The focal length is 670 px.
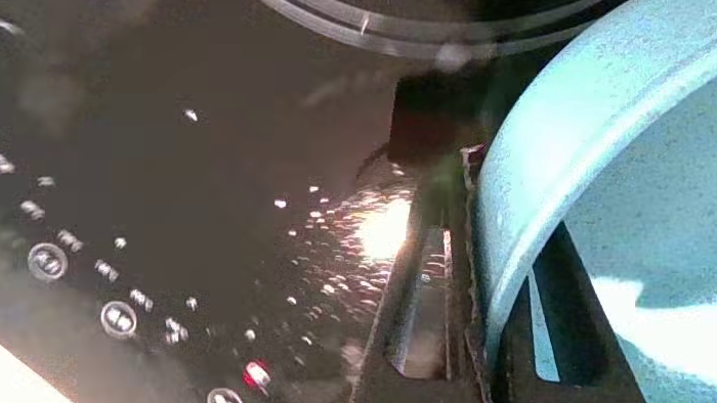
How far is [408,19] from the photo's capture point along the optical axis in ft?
0.564

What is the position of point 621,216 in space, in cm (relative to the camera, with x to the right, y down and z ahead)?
(6.2, 0.3, 15.2)

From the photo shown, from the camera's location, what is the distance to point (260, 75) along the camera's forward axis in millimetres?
185

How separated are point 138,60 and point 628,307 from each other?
0.149 meters

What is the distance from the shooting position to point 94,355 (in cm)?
22.6

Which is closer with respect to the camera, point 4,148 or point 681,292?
point 681,292

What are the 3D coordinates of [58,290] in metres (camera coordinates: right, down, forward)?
(-0.096, 0.029, 0.221)

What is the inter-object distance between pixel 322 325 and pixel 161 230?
0.057m

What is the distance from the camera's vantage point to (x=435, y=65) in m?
0.175

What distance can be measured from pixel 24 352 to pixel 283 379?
0.090m

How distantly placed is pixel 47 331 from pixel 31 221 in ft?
0.129

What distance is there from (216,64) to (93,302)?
9.1 centimetres

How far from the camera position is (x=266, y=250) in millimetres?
202

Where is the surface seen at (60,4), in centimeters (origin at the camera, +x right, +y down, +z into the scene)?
(-8.2, -5.5, 19.0)

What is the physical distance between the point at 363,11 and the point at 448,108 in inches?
1.33

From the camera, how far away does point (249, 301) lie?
209mm

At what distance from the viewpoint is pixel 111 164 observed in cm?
20.3

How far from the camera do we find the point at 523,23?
0.167m

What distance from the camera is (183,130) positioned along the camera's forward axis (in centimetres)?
19.5
